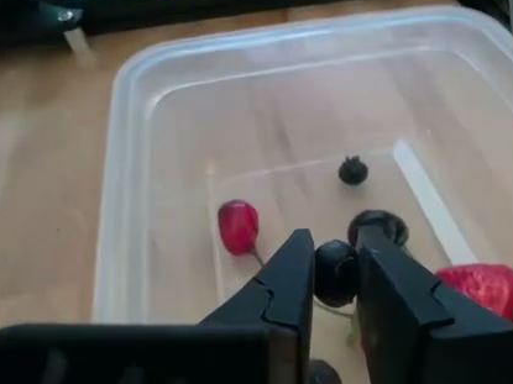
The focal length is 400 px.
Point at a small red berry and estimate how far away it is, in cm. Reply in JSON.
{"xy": [237, 224], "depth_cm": 18.8}
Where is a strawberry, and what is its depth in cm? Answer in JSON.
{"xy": [482, 292], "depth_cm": 15.9}
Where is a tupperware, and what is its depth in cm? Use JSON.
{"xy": [121, 112], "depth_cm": 25.5}
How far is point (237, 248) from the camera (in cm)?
18.8
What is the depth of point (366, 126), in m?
0.248
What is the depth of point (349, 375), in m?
0.161
